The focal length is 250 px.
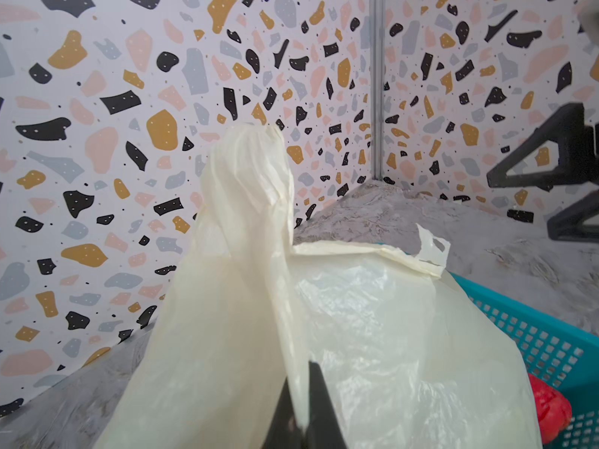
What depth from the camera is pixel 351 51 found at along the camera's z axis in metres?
0.712

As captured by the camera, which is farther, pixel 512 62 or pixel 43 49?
pixel 512 62

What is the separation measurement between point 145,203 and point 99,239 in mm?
97

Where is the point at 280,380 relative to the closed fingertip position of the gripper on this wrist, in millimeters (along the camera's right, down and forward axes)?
(-10, 4, 9)

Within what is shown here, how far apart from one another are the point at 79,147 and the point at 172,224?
191 mm

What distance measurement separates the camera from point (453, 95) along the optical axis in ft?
2.207

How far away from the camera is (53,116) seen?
15.58 inches

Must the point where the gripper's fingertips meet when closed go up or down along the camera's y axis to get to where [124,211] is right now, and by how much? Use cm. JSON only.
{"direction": "up", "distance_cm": 7.7}

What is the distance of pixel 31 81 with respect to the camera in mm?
374

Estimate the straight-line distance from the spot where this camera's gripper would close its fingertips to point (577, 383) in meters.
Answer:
0.415

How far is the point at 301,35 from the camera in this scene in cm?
60.9

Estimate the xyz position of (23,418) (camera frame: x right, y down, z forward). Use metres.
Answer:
(-0.477, 0.313, 0.432)

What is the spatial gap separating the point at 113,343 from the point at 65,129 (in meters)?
0.399

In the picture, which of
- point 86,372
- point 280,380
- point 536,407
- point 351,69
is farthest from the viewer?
point 351,69

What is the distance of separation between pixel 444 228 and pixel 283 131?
472 millimetres

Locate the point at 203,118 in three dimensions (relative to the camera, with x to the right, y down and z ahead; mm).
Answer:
(-195, -200, 527)

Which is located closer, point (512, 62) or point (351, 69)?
point (512, 62)

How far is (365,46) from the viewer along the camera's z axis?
737 mm

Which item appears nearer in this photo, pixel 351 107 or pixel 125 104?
pixel 125 104

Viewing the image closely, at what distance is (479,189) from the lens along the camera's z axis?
2.328 ft

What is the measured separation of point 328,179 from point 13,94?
2.158 feet

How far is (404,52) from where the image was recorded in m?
0.717

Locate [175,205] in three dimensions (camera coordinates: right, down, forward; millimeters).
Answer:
(-262, -35, 542)

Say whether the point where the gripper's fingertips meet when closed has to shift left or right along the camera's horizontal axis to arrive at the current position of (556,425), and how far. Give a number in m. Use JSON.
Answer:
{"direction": "right", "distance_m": 0.285}

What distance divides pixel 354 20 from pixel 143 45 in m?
0.528

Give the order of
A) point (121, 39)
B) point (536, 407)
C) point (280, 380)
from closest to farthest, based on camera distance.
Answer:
1. point (280, 380)
2. point (536, 407)
3. point (121, 39)

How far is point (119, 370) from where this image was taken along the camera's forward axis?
472mm
